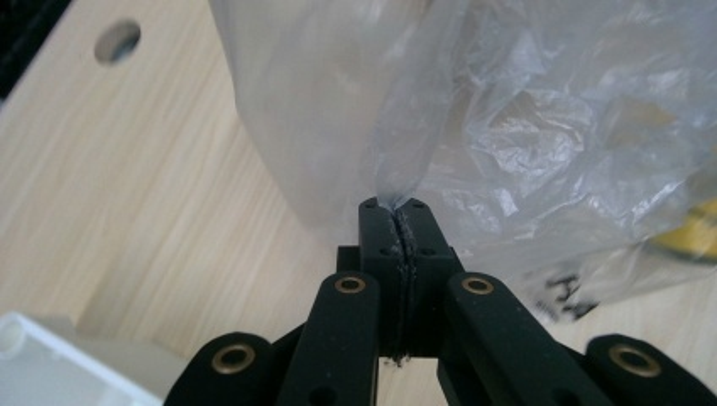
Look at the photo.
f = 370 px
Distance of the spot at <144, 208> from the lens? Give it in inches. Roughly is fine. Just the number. 11
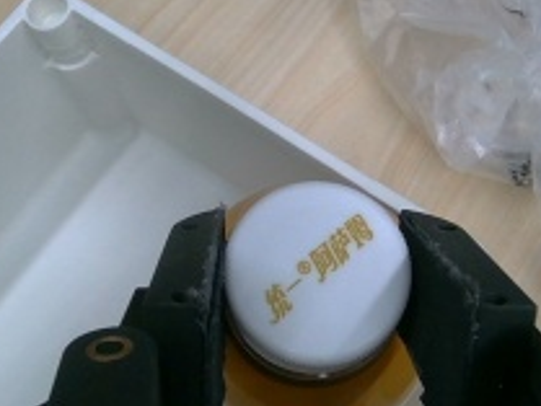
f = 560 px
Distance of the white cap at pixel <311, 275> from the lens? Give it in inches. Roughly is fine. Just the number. 3
